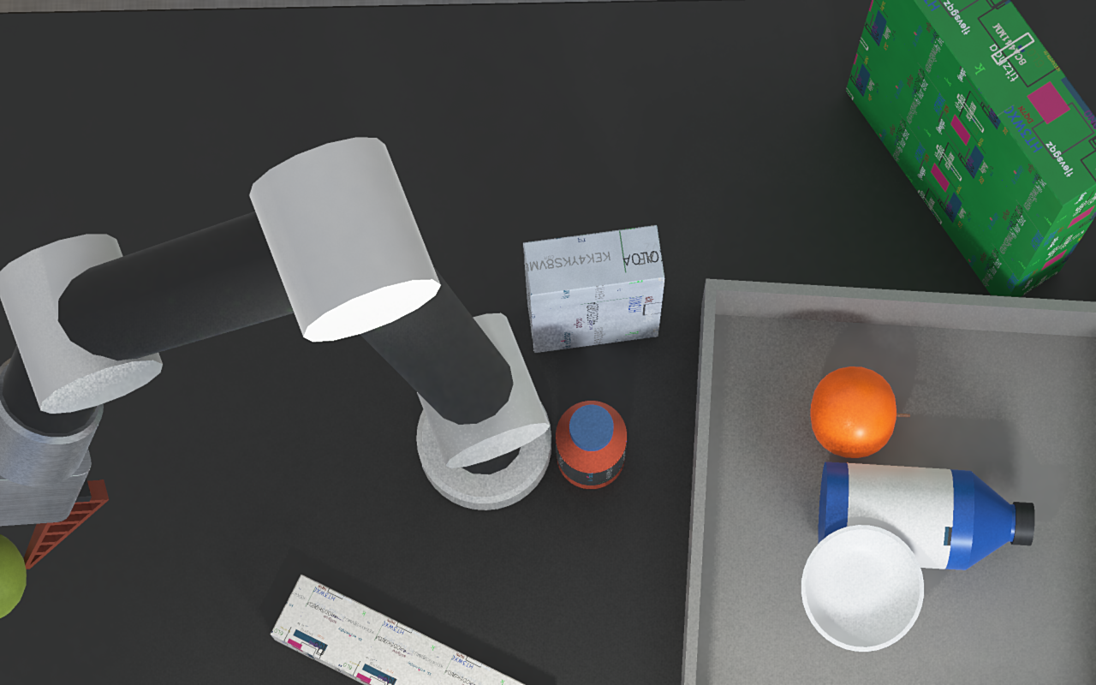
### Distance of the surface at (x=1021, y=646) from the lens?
approx. 2.04 m

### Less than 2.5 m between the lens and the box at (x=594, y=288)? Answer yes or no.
yes

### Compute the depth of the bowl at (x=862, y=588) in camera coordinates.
approx. 2.00 m

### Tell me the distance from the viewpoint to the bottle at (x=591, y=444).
approx. 1.97 m

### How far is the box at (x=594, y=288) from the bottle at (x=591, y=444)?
approx. 0.11 m

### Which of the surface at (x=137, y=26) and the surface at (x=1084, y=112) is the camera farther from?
the surface at (x=137, y=26)

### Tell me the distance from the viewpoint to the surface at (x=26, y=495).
approx. 1.73 m

